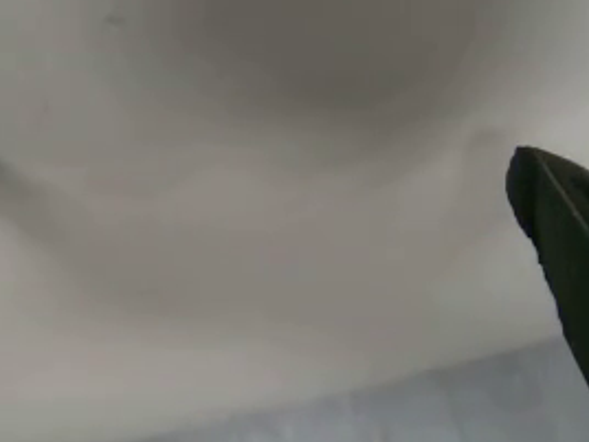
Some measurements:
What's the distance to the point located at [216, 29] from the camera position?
About 0.147 m.

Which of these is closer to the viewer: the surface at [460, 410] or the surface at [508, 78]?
The surface at [508, 78].

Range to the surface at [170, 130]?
About 0.178 m.

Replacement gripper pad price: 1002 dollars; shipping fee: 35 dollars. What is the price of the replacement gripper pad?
The replacement gripper pad costs 1002 dollars.

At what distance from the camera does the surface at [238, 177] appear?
About 0.211 m.

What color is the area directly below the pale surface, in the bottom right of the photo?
Bluish grey

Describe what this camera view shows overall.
Most of the view is a blurry, pale grey-beige surface with soft shadows across it. A dark, pointed shape juts in from the right edge, and a bluish-grey area runs along the bottom right.

